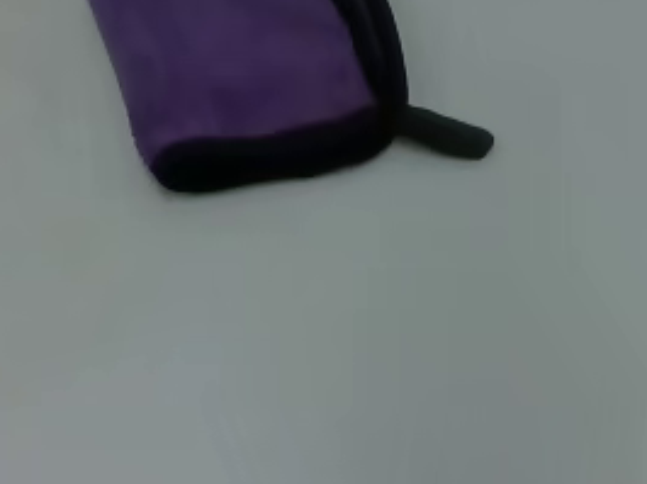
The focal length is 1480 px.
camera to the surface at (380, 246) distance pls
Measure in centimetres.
55.6 cm.
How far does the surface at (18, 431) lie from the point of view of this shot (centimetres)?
51.7 cm.
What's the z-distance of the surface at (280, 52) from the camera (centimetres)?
59.1 cm.
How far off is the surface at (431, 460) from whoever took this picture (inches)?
20.1 in.
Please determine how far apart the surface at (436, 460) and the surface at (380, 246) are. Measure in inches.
3.5 in.
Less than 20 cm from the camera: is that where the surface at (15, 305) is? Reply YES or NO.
NO.
